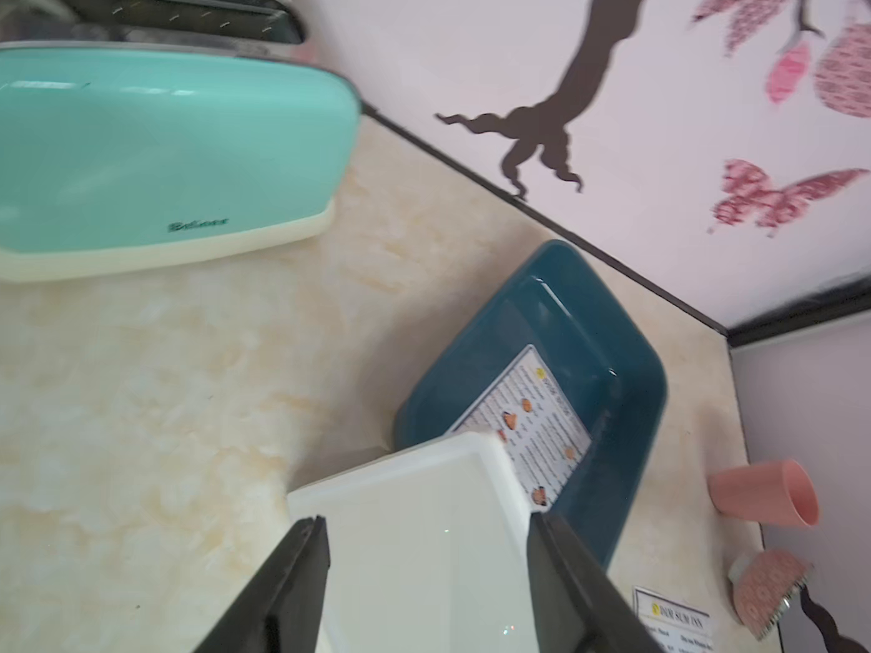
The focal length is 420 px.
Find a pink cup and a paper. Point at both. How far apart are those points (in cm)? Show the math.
Pink cup: at (767, 493), depth: about 56.5 cm
Paper: at (521, 409), depth: about 49.9 cm
Offset across the image: about 36.7 cm
Depth offset = 56.5 - 49.9 = 6.6 cm
Distance = sqrt(offset across the image^2 + depth offset^2) = sqrt(36.7^2 + 6.6^2) = 37.3 cm
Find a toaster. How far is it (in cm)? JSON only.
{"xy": [130, 118], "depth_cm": 22.8}
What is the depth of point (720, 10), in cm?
43.7
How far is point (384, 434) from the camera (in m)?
0.413
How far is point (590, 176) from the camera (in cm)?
63.3
